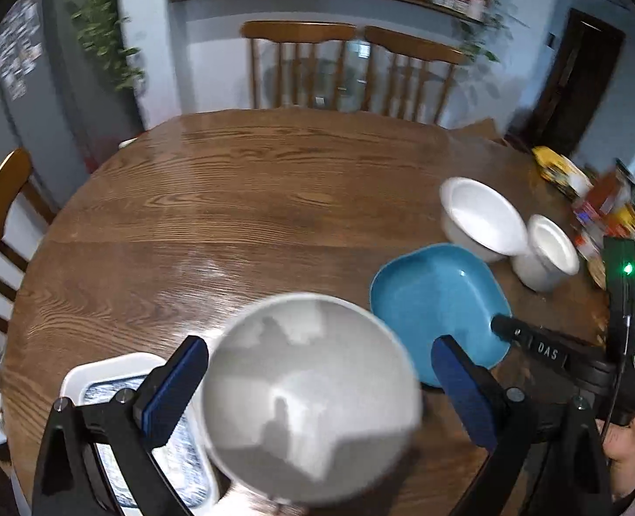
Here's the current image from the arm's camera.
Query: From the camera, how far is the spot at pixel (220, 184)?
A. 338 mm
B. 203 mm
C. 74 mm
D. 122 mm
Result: A.
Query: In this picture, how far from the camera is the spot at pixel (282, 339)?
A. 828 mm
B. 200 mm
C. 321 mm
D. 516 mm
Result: B.
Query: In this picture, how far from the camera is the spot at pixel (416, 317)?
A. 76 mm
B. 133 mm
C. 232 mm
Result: C.
